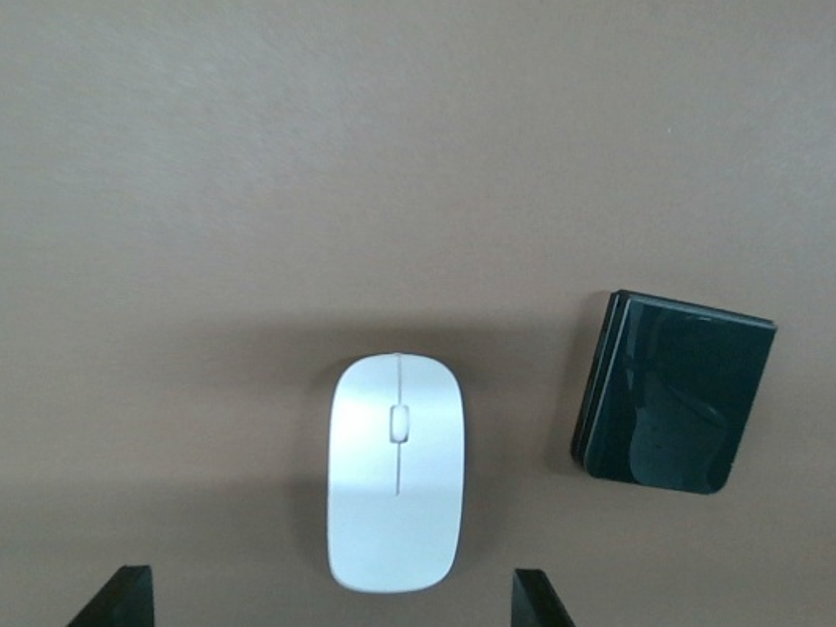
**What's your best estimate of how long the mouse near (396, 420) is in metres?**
0.108

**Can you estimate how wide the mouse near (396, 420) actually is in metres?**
0.057

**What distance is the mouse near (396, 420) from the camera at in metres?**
0.254

